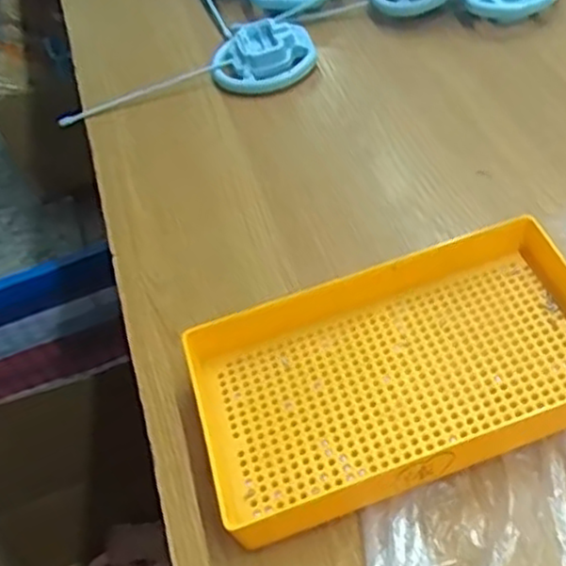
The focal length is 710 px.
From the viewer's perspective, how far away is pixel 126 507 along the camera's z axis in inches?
37.65

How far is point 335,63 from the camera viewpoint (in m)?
0.75

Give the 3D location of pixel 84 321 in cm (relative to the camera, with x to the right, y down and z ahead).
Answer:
(-31.5, 6.8, 122.0)

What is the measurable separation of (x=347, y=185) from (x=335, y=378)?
0.709 ft

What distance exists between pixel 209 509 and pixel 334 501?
8.2cm

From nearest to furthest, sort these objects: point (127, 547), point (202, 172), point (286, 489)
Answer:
point (286, 489) → point (202, 172) → point (127, 547)

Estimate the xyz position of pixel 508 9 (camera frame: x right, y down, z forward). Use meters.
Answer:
(0.223, -0.267, 0.711)

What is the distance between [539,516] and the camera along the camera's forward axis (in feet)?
1.15

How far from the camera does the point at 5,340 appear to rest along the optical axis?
48.00 inches

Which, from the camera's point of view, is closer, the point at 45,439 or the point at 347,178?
the point at 347,178

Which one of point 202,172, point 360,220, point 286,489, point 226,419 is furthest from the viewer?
point 202,172

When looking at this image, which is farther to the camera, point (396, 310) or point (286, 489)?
point (396, 310)

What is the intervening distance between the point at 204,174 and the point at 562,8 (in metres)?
0.40

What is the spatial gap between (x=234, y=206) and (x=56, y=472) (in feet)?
1.36

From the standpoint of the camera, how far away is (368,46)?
76.6 centimetres

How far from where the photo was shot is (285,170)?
0.64 meters

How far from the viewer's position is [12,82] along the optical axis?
1.99 meters

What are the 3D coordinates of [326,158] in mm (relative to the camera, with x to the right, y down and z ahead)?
(41, -107, 643)

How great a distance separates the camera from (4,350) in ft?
4.05

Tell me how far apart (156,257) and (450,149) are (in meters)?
0.26

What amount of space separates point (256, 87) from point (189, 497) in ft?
1.44

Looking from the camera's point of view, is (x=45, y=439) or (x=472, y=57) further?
(x=45, y=439)

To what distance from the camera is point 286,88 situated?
72.8 centimetres
